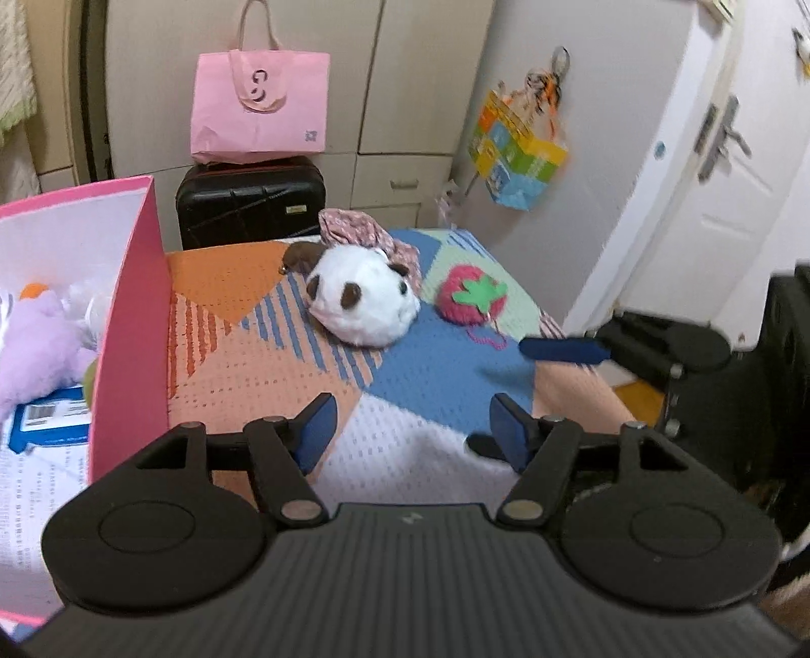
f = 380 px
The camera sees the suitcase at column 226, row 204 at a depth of 0.737 m.
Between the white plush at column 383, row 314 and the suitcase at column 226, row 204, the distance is 0.658 m.
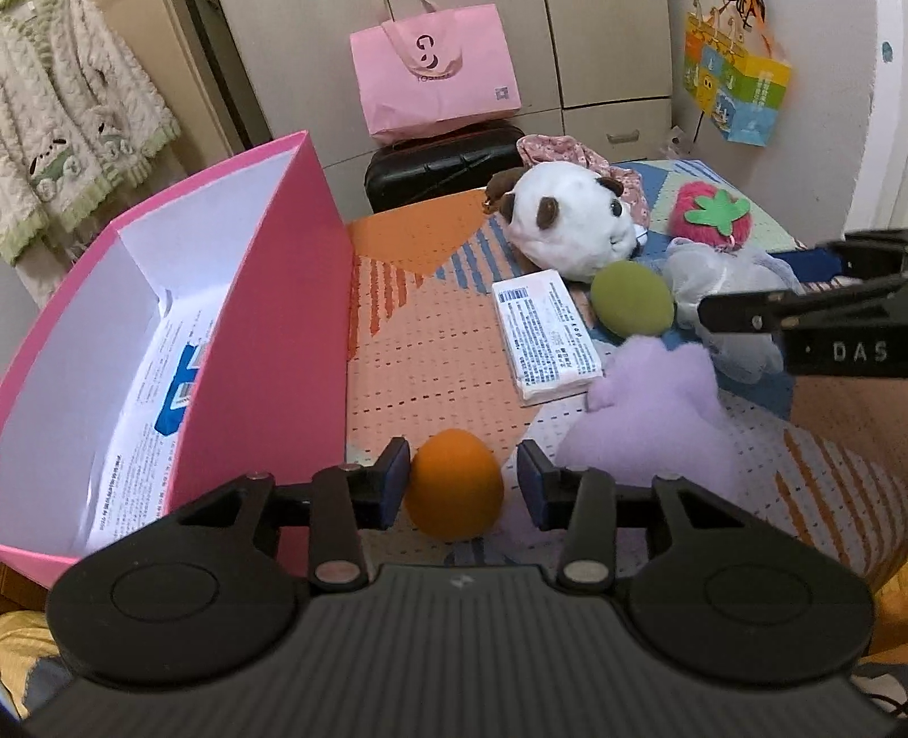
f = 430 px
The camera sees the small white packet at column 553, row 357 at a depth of 0.198 m.
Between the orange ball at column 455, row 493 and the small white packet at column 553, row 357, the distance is 0.083 m.
